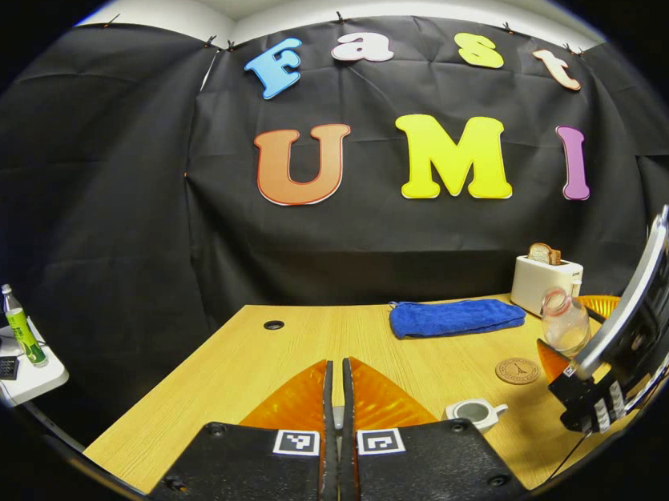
If you measured straight from the surface at column 316, row 149 to the round coaster at column 518, row 371 with a ruler, what would you get? ~0.810m
Ranking the round coaster at column 518, row 371 and the folded blue cloth at column 455, row 316 by distance from the camera, which comes out farther? the folded blue cloth
Taking 1m as the threshold, is the white toaster at column 546, row 278 beyond it from the camera? Write 1 for yes and 0 for no. 0
Find the distance between the surface at column 436, row 217 and the camera. ~0.668m
What is the distance between the camera and the surface at column 408, row 248? ~0.683m
What distance separates the folded blue cloth at column 455, row 316 from the surface at column 436, row 217? ~0.310m
